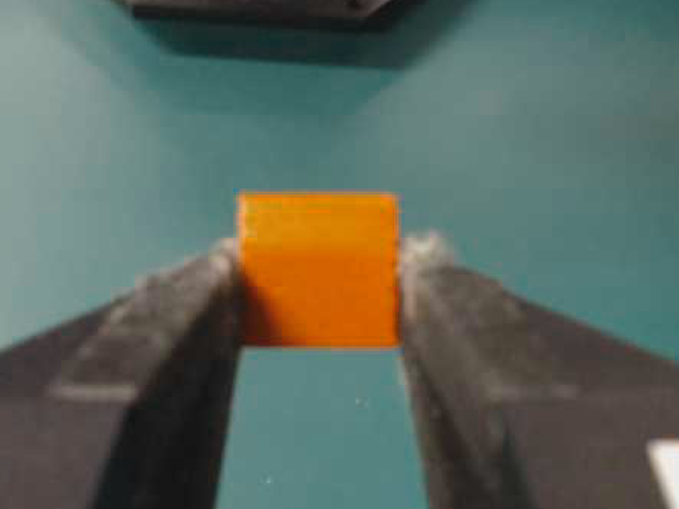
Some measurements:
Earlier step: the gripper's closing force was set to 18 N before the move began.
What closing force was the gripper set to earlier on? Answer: The gripper's closing force was set to 18 N.
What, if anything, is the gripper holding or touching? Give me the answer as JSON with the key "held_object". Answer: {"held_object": "orange block"}
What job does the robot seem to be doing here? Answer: Picking up or placing a block
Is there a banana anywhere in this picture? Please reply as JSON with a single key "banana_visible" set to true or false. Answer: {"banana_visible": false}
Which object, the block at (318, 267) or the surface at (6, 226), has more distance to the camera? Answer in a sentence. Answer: The surface at (6, 226) is more distant.
